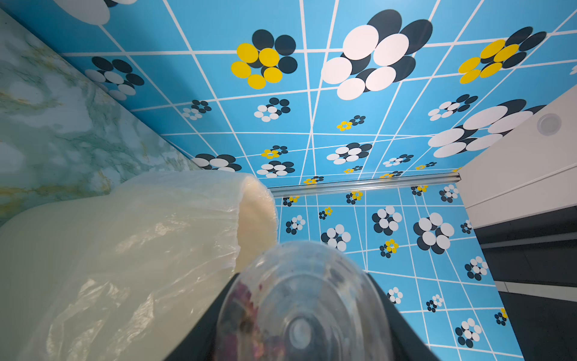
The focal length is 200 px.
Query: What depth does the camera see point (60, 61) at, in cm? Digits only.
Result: 28.4
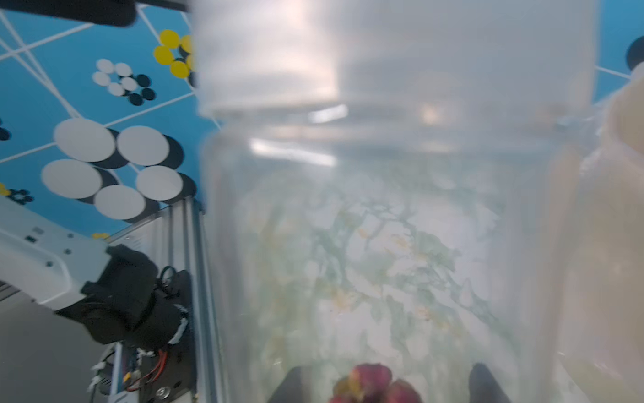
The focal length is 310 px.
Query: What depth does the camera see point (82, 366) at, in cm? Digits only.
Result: 50.8
